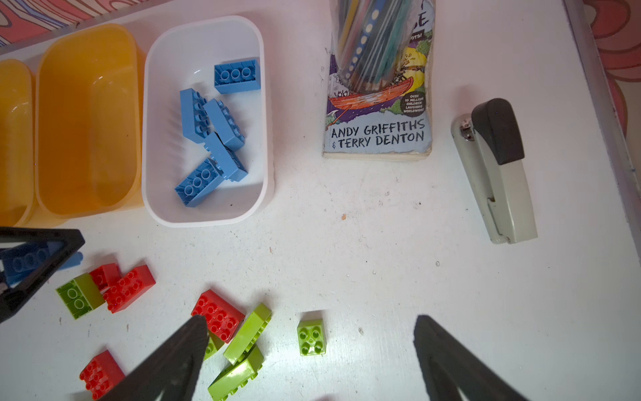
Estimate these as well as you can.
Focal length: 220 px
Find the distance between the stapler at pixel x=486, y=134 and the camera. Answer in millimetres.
It's roughly 239 millimetres from the lens.

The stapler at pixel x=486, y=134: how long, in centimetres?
Probably 14.3 centimetres.

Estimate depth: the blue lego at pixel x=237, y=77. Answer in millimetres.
Around 315 millimetres.

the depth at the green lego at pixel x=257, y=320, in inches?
Depth: 10.9 inches.

